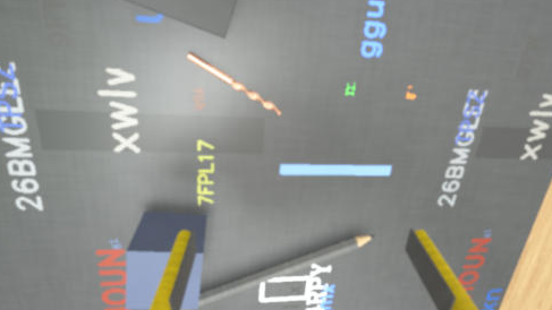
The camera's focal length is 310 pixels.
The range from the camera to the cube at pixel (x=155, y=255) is 0.139 metres.
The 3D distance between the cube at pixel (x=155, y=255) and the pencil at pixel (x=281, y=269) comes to 0.077 metres.
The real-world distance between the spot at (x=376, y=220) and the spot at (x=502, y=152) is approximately 0.086 metres.
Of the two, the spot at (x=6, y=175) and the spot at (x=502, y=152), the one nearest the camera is the spot at (x=6, y=175).
